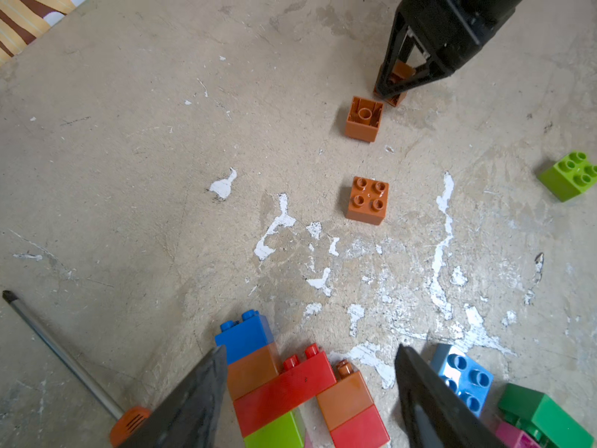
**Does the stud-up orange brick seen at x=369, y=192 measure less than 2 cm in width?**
no

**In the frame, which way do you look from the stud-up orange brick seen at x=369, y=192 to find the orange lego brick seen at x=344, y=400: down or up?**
down

